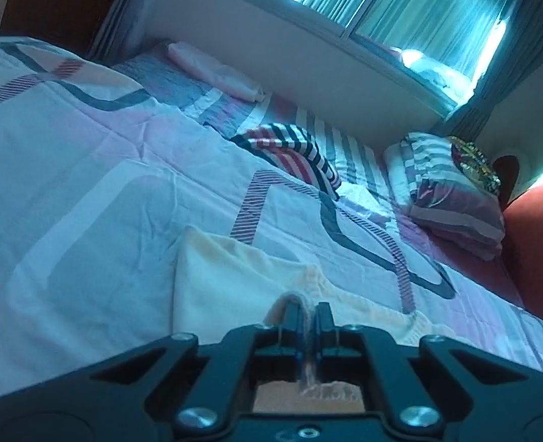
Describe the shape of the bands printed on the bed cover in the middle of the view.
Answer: The bands form angular, rectangle-like outlines with rounded corners.
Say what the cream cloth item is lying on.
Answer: The cream cloth item is lying on the bed.
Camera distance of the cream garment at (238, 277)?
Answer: Around 0.340 m.
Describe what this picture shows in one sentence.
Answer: A black gripper is over a cream cloth item on a bed with a patterned cover, with a striped bundle of fabric, pillows and a curtained window further back.
